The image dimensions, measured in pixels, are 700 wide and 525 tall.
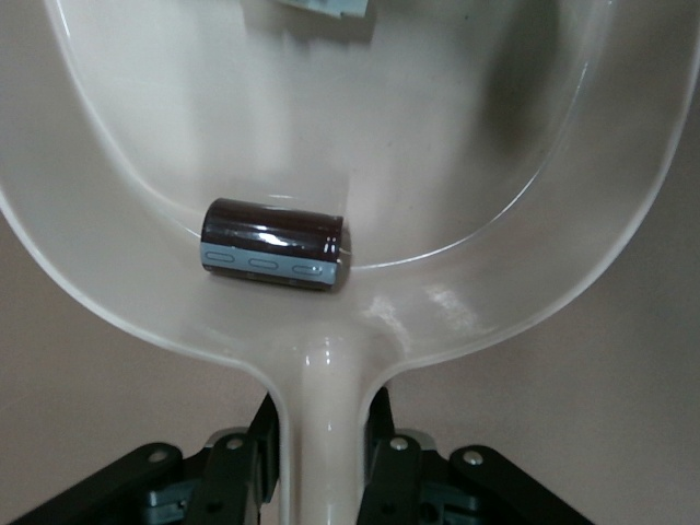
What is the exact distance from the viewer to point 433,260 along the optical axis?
183mm

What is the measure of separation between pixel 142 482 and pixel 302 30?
162 mm

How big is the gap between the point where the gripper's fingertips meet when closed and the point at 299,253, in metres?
0.07

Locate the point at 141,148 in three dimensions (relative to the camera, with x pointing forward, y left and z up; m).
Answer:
(0.180, 0.090, 0.051)

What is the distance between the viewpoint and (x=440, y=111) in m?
0.17

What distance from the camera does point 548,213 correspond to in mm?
163

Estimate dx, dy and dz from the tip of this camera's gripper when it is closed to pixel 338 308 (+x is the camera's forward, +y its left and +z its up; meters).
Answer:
(0.010, -0.004, 0.045)

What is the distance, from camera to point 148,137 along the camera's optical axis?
0.587 ft

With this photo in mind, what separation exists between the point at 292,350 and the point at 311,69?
0.11 meters

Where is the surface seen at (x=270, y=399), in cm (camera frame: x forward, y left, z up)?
(15.0, 2.9, -4.7)

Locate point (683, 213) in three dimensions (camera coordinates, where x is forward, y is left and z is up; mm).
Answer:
(181, -142, 23)

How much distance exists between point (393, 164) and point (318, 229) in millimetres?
43

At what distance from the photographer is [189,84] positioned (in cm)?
17.4

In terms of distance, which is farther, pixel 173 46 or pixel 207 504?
pixel 173 46

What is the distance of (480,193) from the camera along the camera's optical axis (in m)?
0.18

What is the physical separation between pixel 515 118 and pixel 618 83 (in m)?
0.04

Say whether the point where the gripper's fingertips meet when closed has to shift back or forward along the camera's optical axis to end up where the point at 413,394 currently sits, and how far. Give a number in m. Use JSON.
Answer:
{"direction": "forward", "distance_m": 0.042}

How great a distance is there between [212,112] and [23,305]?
0.13 metres

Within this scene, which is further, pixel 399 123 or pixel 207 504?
pixel 399 123

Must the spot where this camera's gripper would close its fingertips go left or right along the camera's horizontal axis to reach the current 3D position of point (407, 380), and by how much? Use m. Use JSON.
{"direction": "right", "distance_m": 0.036}

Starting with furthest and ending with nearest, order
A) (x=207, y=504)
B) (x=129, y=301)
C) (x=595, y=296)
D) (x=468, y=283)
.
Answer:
(x=595, y=296)
(x=468, y=283)
(x=129, y=301)
(x=207, y=504)

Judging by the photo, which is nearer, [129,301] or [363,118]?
[129,301]

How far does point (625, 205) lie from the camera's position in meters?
0.14

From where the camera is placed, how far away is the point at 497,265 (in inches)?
6.50

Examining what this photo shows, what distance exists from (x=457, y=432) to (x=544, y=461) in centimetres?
4.8

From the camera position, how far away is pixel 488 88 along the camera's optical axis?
172 mm

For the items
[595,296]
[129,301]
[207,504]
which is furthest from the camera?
[595,296]
